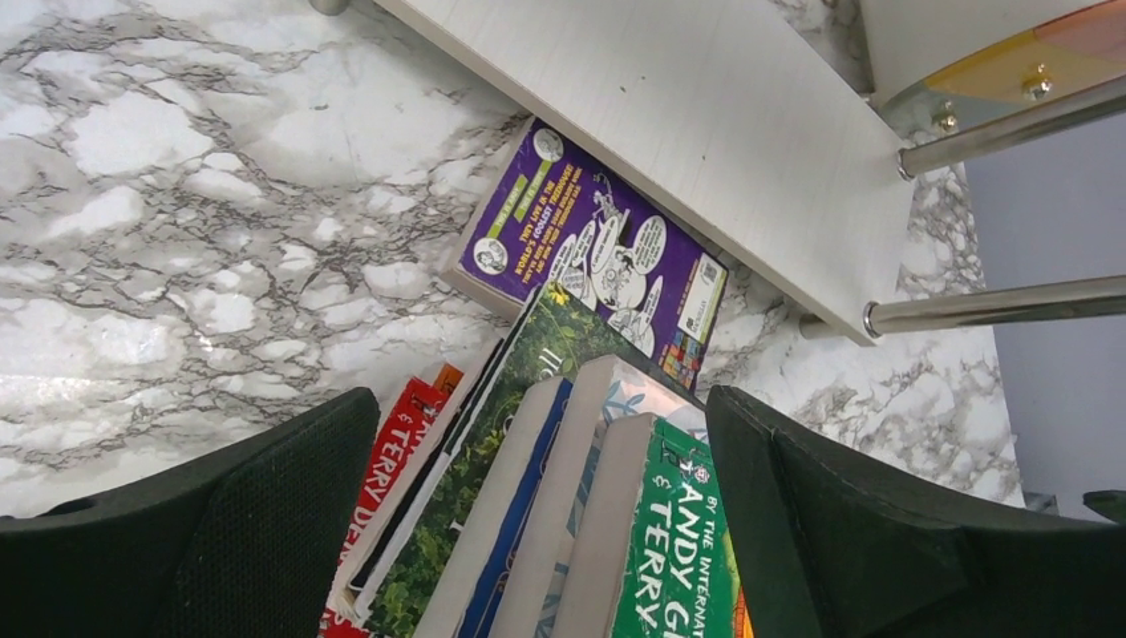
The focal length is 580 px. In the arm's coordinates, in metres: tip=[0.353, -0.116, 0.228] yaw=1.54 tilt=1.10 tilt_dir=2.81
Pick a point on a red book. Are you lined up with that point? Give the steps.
Red book: pixel (420, 402)
Going straight down, the gripper lands at: (368, 404)
Offset right in the image ≈ 0.013 m
Offset up in the image ≈ 0.001 m
Image right, in the arm's axes = (cos(yaw), sin(yaw)) = (cos(1.54), sin(1.54)) = (0.031, 1.000)
Image up, in the arm's axes = (-sin(yaw), cos(yaw)) = (-1.000, 0.031)
Move = offset right × image right + offset up × image up = 0.013 × (0.031, 1.000) + 0.001 × (-1.000, 0.031) = (-0.001, 0.013) m
Goal = tip + move = (0.353, -0.116) + (-0.001, 0.013) = (0.352, -0.103) m
Length of the move = √((-0.001)² + 0.013²) = 0.013 m
Lined up (within 0.02 m)? 0.013 < 0.02, so yes
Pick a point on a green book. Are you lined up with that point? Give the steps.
Green book: pixel (561, 338)
Going straight down, the gripper lands at: (368, 404)
Offset right in the image ≈ 0.055 m
Offset up in the image ≈ 0.029 m
Image right, in the arm's axes = (cos(yaw), sin(yaw)) = (cos(1.54), sin(1.54)) = (0.031, 1.000)
Image up, in the arm's axes = (-sin(yaw), cos(yaw)) = (-1.000, 0.031)
Move = offset right × image right + offset up × image up = 0.055 × (0.031, 1.000) + 0.029 × (-1.000, 0.031) = (-0.027, 0.056) m
Goal = tip + move = (0.353, -0.116) + (-0.027, 0.056) = (0.326, -0.060) m
Length of the move = √((-0.027)² + 0.056²) = 0.062 m
Lined up (within 0.02 m)? 0.062 ≥ 0.02, so no
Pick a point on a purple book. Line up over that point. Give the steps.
Purple book: pixel (564, 226)
Going straight down, the gripper lands at: (368, 404)
Offset right in the image ≈ 0.115 m
Offset up in the image ≈ 0.118 m
Image right, in the arm's axes = (cos(yaw), sin(yaw)) = (cos(1.54), sin(1.54)) = (0.031, 1.000)
Image up, in the arm's axes = (-sin(yaw), cos(yaw)) = (-1.000, 0.031)
Move = offset right × image right + offset up × image up = 0.115 × (0.031, 1.000) + 0.118 × (-1.000, 0.031) = (-0.114, 0.119) m
Goal = tip + move = (0.353, -0.116) + (-0.114, 0.119) = (0.239, 0.003) m
Length of the move = √((-0.114)² + 0.119²) = 0.165 m
Lined up to begin with (within 0.02 m)? 0.165 ≥ 0.02, so no
